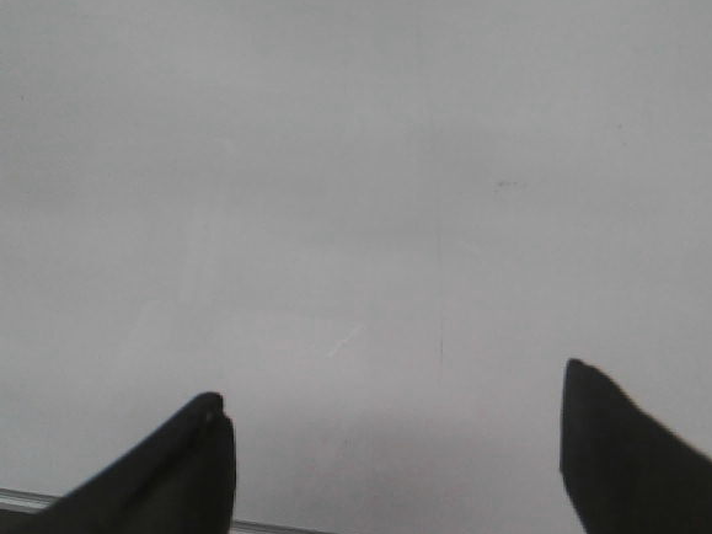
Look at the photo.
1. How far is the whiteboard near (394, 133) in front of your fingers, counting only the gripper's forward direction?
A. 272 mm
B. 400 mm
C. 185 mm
C
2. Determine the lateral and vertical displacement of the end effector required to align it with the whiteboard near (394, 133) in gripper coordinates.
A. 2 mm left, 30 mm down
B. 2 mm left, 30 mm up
B
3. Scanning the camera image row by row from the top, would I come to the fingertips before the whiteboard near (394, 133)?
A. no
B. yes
A
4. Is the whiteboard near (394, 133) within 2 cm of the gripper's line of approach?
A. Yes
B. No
B
